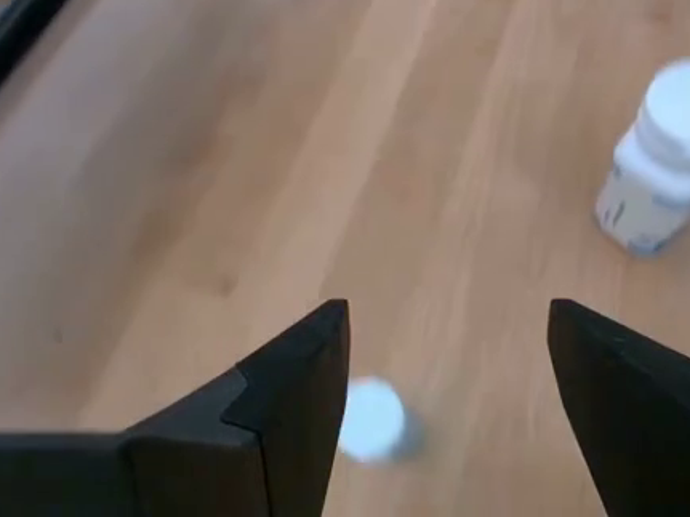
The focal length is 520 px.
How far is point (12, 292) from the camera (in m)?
0.298
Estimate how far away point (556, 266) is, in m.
0.250
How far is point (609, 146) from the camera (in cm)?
27.3
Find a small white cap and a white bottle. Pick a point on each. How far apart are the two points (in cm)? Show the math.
Small white cap: at (369, 418), depth ≈ 17.8 cm
White bottle: at (679, 149), depth ≈ 18.3 cm
Difference in the image plane ≈ 14.4 cm
Depth difference = 18.3 - 17.8 = 0.5 cm
Distance = √(difference in the image plane² + depth difference²) = √(14.4² + 0.5²) = 14.4 cm
